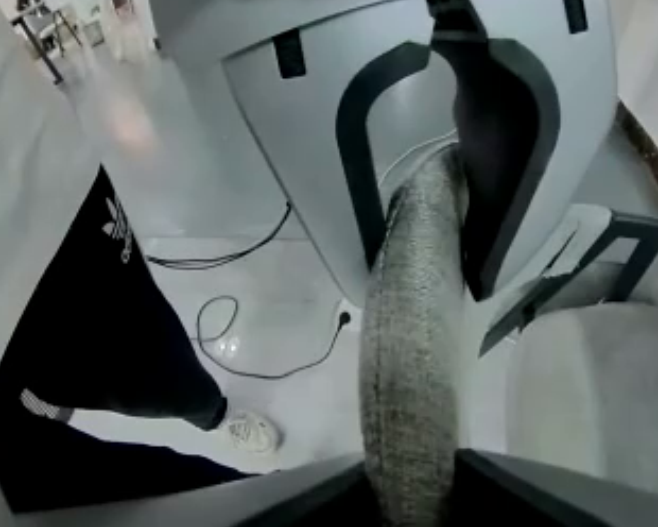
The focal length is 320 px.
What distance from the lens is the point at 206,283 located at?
1.15 meters

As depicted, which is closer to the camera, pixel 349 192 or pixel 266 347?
pixel 349 192

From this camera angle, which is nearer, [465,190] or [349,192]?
[349,192]

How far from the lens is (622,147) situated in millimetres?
899

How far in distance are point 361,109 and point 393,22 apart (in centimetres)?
2.1

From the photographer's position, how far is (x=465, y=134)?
0.353ft

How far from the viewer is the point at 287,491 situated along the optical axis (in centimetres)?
6.7

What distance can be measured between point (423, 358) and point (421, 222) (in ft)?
0.15

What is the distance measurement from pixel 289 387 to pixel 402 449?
0.85 meters

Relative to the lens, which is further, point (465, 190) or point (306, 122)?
point (465, 190)

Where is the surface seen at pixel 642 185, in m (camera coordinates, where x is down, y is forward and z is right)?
(-0.327, 0.790, 1.092)

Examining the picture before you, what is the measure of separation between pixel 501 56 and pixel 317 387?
2.841 feet

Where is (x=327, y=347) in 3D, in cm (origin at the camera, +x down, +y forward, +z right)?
(23.2, 88.5, -0.8)

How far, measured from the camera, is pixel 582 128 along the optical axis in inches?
2.58

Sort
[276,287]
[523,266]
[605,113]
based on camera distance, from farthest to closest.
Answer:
[276,287] > [523,266] > [605,113]

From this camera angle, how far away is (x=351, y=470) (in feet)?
0.28

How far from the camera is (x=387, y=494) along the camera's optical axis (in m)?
0.07

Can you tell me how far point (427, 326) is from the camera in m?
0.09

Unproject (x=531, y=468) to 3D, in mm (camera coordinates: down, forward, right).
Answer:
(58, 65, 53)

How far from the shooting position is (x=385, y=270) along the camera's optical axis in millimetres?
103

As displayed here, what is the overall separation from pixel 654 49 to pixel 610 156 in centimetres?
47.3

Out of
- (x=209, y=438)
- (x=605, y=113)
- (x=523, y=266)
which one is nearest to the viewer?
(x=605, y=113)

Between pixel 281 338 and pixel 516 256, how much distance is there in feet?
2.97
